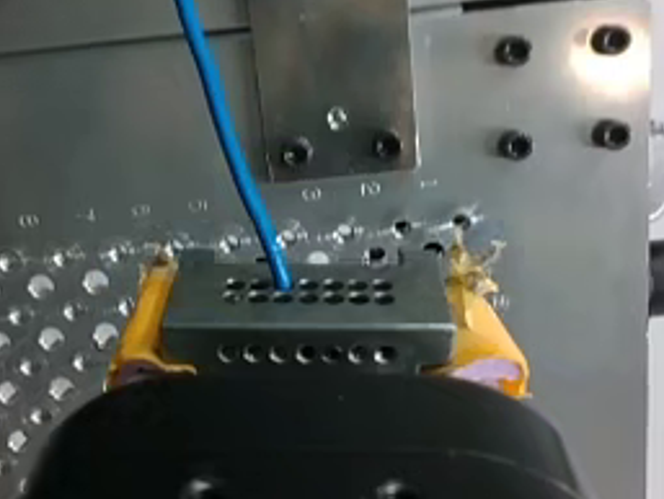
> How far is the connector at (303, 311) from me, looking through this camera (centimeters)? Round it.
Looks like 11 centimeters.
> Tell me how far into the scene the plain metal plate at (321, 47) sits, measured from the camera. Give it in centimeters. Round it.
Close to 26 centimeters.
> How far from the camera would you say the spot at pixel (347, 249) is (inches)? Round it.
Somewhere near 11 inches.
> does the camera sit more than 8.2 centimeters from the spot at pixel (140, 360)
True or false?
True.
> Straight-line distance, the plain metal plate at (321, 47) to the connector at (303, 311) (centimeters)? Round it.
It comes to 17 centimeters.
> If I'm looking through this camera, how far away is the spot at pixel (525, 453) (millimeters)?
Somewhere near 80 millimeters.
